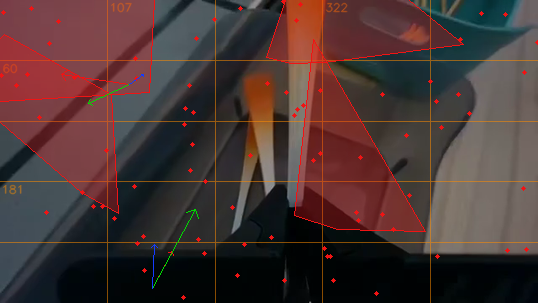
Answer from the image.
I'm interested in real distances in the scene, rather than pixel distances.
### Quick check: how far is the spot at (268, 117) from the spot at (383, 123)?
Approximately 10.0 centimeters.

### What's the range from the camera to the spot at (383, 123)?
Approximately 21.6 centimeters.

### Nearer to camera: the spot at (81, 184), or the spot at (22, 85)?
The spot at (81, 184).

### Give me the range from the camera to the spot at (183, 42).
Approximately 25.4 centimeters.

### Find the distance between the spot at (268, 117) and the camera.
Approximately 17.4 centimeters.

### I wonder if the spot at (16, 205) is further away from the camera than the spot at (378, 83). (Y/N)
N.

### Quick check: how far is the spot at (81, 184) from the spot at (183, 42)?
Approximately 15.0 centimeters.

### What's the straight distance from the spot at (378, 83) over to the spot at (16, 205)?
Approximately 28.6 centimeters.

